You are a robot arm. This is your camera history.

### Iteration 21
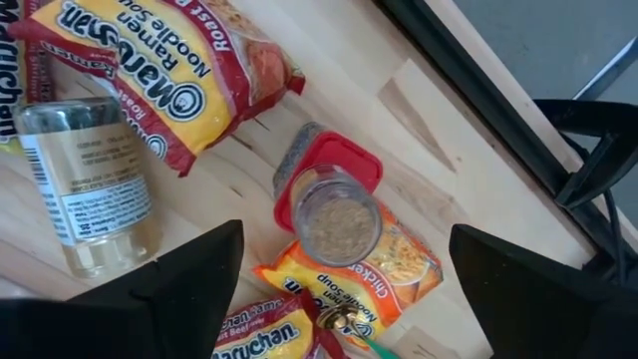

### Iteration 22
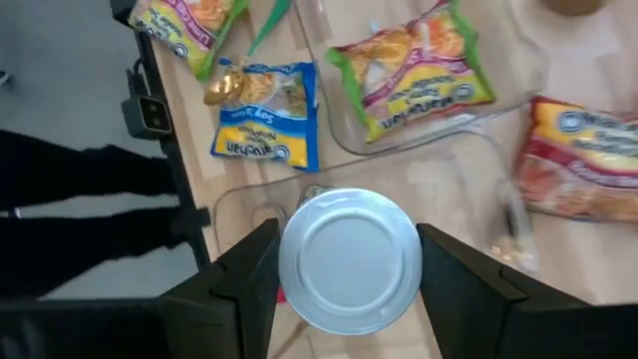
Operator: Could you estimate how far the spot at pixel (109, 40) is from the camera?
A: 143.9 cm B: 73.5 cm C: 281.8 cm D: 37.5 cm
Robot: A
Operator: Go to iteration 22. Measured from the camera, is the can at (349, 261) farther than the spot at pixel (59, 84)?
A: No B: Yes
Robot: A
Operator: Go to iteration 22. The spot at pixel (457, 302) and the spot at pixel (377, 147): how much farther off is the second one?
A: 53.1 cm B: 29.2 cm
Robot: B
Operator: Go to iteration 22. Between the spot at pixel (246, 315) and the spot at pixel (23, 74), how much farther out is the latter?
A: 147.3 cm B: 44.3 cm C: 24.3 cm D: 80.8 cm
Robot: A
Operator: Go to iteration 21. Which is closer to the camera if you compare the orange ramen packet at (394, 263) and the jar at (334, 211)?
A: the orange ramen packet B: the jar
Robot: B
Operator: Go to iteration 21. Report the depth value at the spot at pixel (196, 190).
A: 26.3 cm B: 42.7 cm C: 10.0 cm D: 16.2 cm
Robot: A
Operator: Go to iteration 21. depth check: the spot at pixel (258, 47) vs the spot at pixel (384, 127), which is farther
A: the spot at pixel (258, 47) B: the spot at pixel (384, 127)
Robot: B
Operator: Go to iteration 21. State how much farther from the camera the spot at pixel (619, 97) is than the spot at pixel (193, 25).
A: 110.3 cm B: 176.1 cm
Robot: A
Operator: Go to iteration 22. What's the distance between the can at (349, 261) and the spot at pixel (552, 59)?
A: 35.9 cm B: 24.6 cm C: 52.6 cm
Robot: A
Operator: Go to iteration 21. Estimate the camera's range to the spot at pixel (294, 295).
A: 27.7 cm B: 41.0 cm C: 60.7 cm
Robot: A
